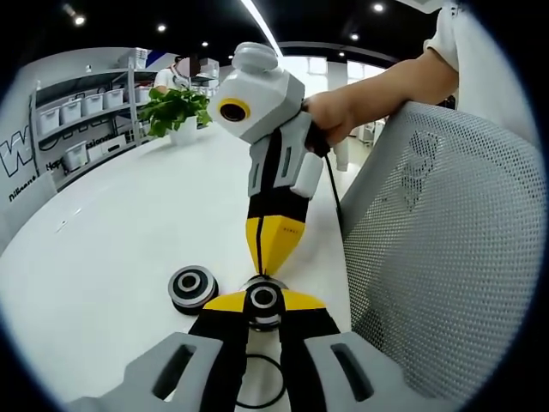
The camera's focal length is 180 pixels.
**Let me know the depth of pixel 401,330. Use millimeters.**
92 millimeters

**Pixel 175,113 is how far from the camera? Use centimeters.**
62.8 centimeters

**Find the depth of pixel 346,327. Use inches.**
4.4 inches

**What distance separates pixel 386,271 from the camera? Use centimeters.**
14.0 centimeters

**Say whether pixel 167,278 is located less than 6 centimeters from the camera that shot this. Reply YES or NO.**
NO

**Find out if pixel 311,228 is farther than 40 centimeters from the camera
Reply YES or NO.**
NO

